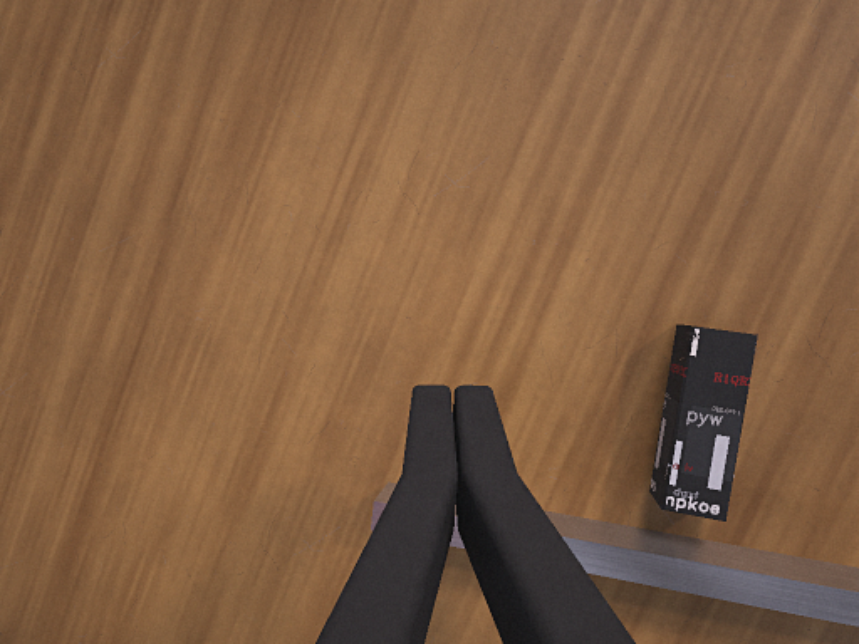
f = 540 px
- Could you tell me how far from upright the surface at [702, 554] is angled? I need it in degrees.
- Around 0°
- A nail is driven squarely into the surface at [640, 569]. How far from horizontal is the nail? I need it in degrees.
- Around 90°
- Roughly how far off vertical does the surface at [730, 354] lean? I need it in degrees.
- Around 90°
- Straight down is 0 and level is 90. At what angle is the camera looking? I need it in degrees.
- Around 10°
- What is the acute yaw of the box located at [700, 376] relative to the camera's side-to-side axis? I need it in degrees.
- Around 82°
